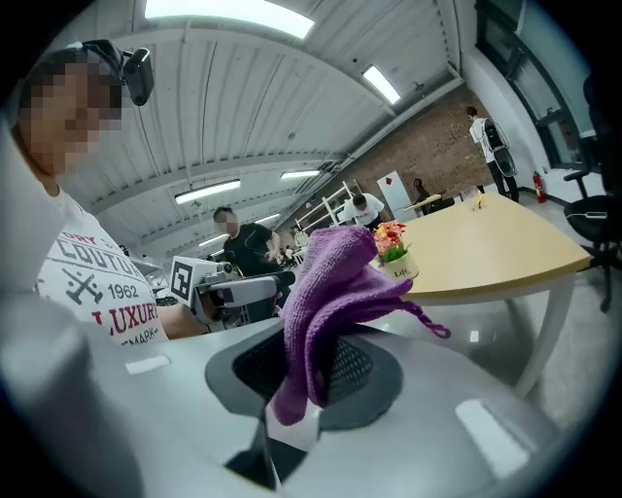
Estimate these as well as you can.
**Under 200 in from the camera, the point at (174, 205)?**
yep

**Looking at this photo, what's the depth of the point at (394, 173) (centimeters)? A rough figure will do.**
about 300 cm

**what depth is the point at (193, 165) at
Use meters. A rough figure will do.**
about 1.97 m

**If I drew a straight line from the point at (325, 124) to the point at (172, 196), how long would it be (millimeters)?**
about 3479 mm

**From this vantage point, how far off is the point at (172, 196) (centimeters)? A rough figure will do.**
about 228 cm

